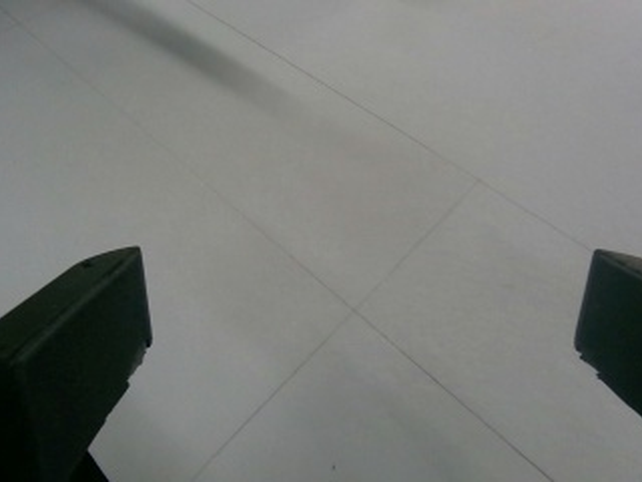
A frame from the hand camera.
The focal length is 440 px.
Prompt: Which of point 15,161 and point 564,396 is at the greater distance from the camera?
Response: Point 15,161

Prompt: Say the depth of point 392,274. Measure in cm.
Response: 19.4 centimetres

Prompt: I want to know how far point 438,362 is from the camera. Measure in cm.
Response: 17.4 centimetres

Prompt: Along the viewing direction, how far away is point 219,342, in cm?
Response: 18.2 centimetres

Prompt: How far back from the lens is point 534,404, in cm?
Response: 16.5 centimetres

Prompt: How far does point 500,149 sit from point 564,396, in cm?
Response: 12.2 centimetres

Prompt: the depth at point 500,149, in cm?
Response: 22.5 centimetres

